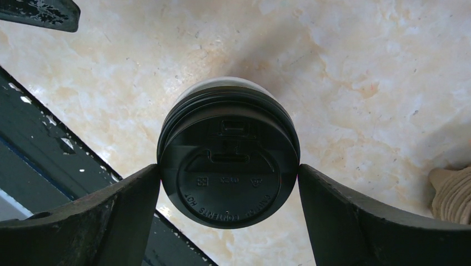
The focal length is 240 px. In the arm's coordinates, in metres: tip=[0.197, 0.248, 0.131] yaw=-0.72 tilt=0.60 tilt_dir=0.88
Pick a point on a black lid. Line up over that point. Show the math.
Black lid: at (228, 149)
Where the gripper would land: (229, 167)
Gap right in the picture ≈ 0.000 m
Gap up in the picture ≈ 0.017 m
Picture right, in the arm's axes = (cos(yaw), sin(yaw)) = (cos(-0.72), sin(-0.72)) = (0.752, -0.659)
Picture up, in the arm's axes = (-sin(yaw), cos(yaw)) = (0.659, 0.752)
Move = gap right · picture right + gap up · picture up = 0.000 · (0.752, -0.659) + 0.017 · (0.659, 0.752) = (0.011, 0.013) m
New position = tip + move = (0.197, 0.248) + (0.011, 0.013) = (0.208, 0.261) m
Length of the move = √(0.011² + 0.013²) = 0.017 m
Lined up to begin with (within 0.02 m)? 0.017 < 0.02, so yes
